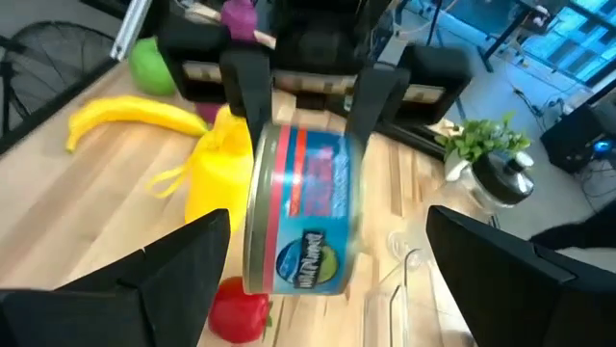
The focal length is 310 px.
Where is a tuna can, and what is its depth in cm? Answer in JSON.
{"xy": [304, 199], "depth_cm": 12.1}
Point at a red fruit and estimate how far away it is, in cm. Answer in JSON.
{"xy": [241, 308], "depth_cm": 29.9}
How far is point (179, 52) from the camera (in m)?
0.186
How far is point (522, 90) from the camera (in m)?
3.947
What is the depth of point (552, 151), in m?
3.089
